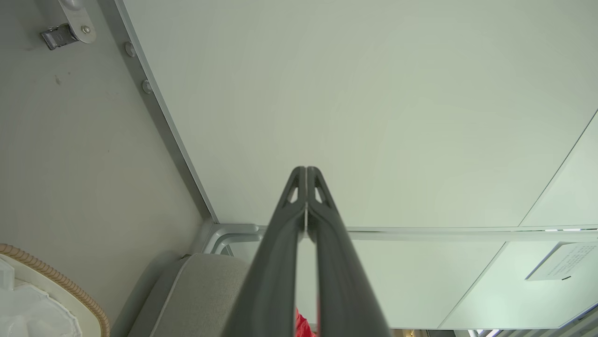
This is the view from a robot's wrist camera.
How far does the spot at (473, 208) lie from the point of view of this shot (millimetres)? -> 746 mm
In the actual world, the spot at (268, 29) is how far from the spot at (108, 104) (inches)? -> 16.8 in
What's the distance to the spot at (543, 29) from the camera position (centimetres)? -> 42.8 cm
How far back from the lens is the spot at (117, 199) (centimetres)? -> 55.6 cm
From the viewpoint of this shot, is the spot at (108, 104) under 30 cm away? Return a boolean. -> false
